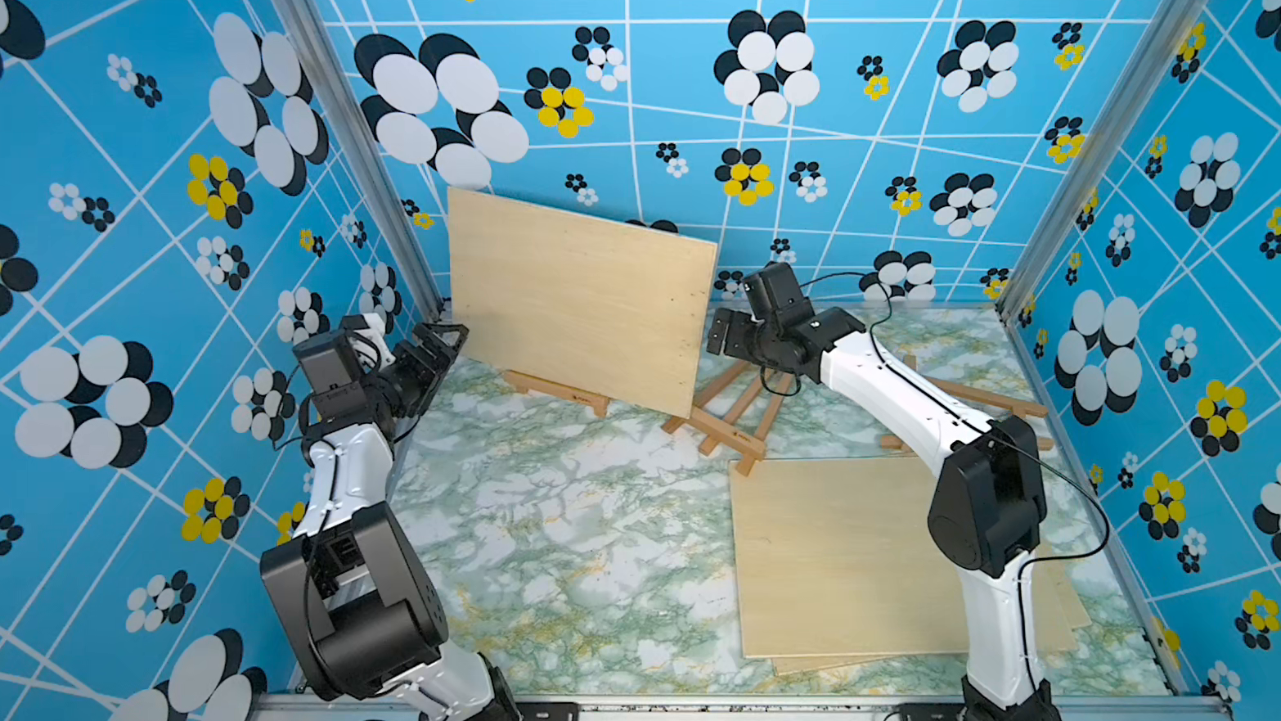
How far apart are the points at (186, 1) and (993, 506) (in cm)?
98.3
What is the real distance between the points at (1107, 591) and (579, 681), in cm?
75.7
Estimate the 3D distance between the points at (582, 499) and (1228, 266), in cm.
94.7
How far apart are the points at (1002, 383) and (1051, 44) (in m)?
0.554
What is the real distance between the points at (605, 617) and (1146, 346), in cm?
90.4
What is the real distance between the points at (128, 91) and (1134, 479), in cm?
136.7
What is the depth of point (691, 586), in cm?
87.9
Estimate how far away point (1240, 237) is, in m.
0.754
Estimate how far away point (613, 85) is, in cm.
92.8
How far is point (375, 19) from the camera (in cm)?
85.1
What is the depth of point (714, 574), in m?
0.884
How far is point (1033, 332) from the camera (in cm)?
119.3
